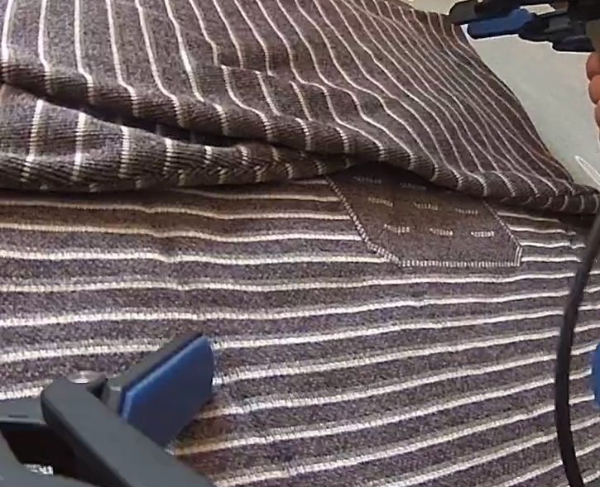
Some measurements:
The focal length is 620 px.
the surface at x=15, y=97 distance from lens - 0.187 m.
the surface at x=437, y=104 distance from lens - 0.323 m.
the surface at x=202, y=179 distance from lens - 0.207 m.
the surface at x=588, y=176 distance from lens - 0.424 m.
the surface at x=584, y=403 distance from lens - 0.217 m.
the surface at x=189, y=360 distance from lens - 0.136 m.
